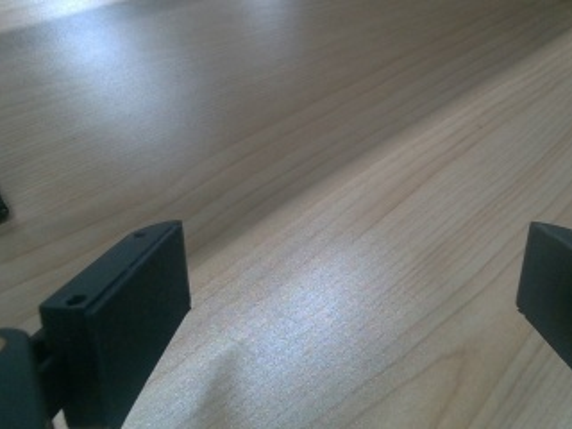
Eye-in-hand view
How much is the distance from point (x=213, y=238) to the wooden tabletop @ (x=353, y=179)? Roughly 2.5 in.
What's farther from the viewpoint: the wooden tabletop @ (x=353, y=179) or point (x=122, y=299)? It's the wooden tabletop @ (x=353, y=179).
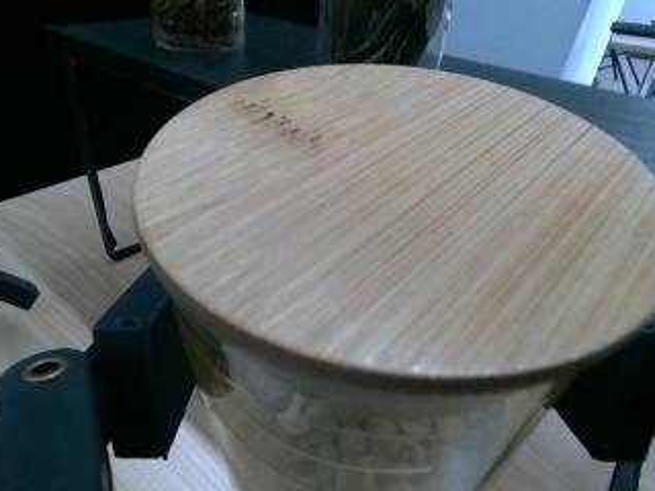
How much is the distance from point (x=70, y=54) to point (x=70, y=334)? Roughly 8.8 in.
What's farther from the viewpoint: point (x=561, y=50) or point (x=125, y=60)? It's point (x=561, y=50).
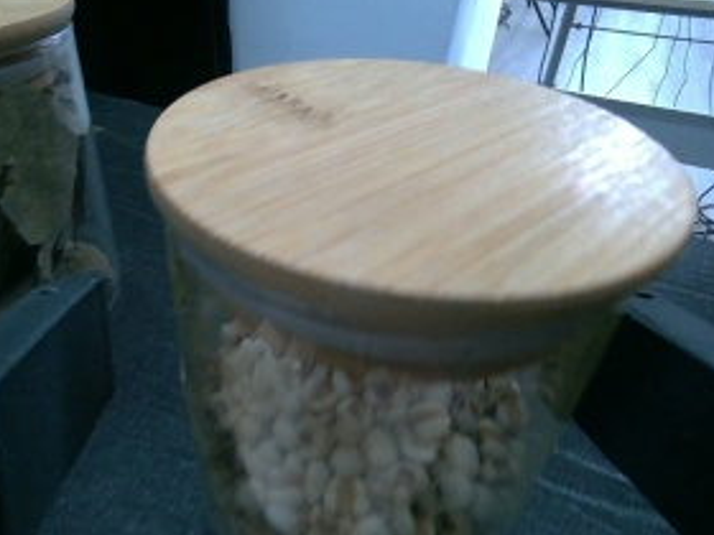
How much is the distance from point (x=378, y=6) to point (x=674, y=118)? Roughly 34.2 in.
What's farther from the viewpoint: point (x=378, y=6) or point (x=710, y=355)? It's point (x=378, y=6).
